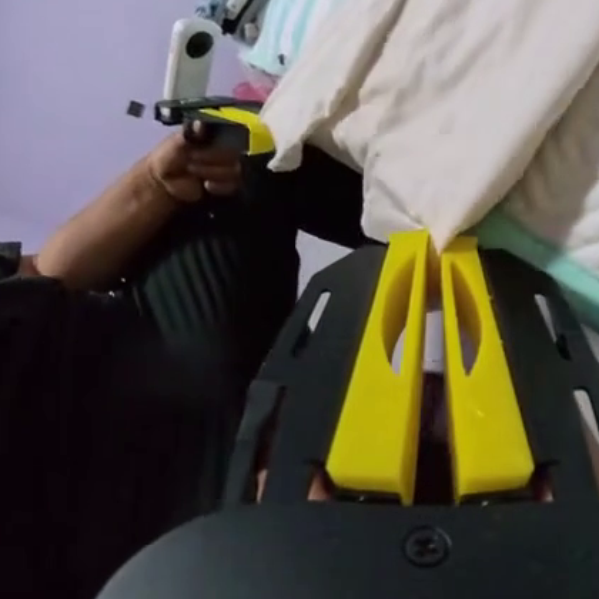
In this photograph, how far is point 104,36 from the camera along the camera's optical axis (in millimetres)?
2313

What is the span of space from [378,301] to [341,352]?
17mm

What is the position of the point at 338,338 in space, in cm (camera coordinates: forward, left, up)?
(8.6, -0.8, -0.8)

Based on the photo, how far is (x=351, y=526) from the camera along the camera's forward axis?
5.3 cm

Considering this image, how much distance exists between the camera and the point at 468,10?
0.150 metres

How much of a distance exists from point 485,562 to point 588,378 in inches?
1.69

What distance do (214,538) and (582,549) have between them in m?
0.051

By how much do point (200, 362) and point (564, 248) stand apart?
32.9cm

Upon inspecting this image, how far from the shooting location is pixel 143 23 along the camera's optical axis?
2320 mm

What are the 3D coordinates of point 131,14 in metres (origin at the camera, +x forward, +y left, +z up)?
(2.272, 1.284, 1.797)

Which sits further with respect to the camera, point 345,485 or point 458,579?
point 345,485

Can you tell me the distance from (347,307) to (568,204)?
0.321 ft

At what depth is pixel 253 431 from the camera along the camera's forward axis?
0.076 metres

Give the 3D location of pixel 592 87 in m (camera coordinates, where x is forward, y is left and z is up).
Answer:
(0.099, -0.098, 0.073)

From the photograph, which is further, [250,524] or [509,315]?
[509,315]

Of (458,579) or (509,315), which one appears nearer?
(458,579)

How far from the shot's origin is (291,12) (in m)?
0.506

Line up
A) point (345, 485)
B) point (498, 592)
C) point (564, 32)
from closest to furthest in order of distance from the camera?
point (498, 592), point (345, 485), point (564, 32)

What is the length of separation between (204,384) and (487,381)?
12.90 inches

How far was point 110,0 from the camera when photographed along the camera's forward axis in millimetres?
2187

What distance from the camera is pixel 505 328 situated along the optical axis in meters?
0.078

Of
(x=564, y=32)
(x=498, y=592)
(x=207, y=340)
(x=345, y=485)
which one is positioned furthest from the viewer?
(x=207, y=340)

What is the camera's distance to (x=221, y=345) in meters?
0.400
